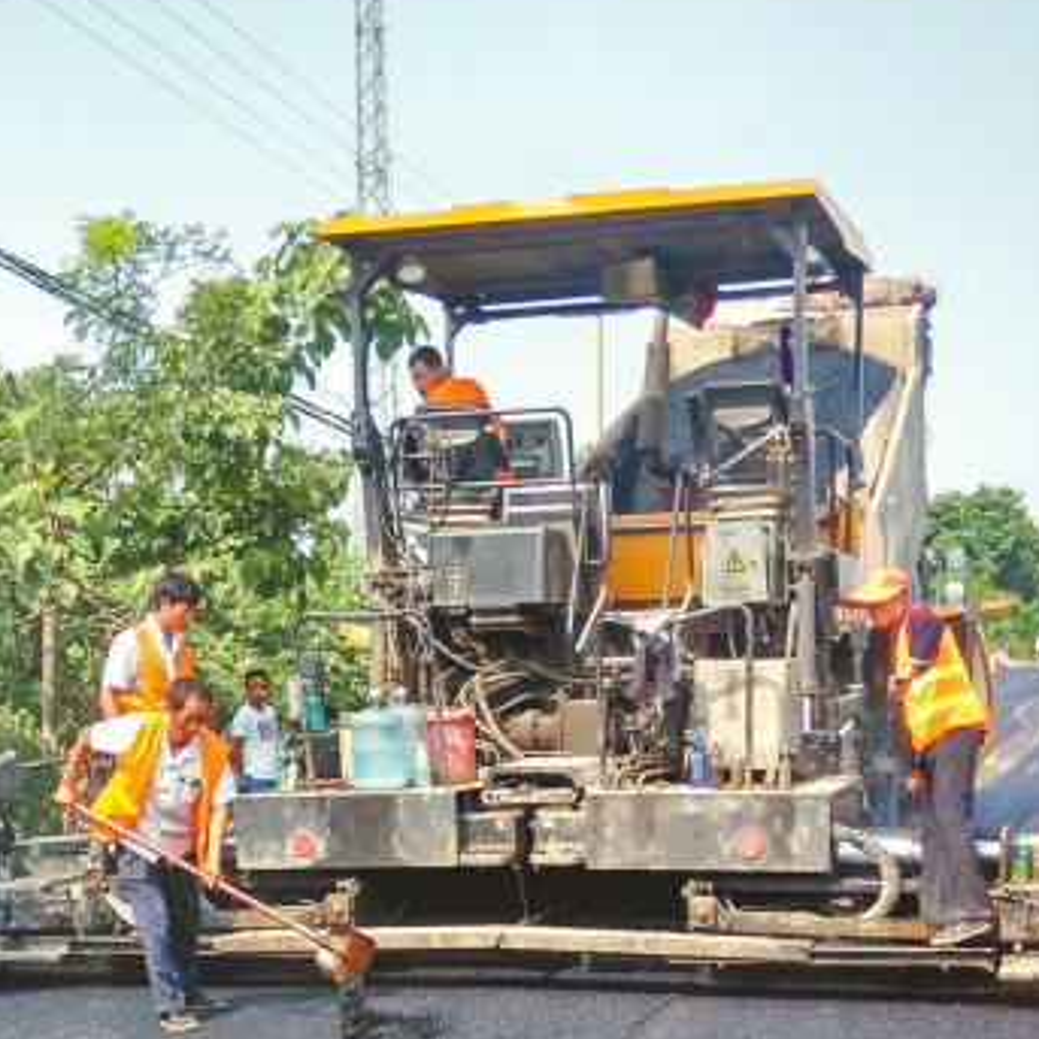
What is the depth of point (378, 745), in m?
6.707
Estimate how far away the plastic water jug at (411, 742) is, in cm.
677.3
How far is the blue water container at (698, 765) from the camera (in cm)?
636.7
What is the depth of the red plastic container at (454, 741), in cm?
674.6
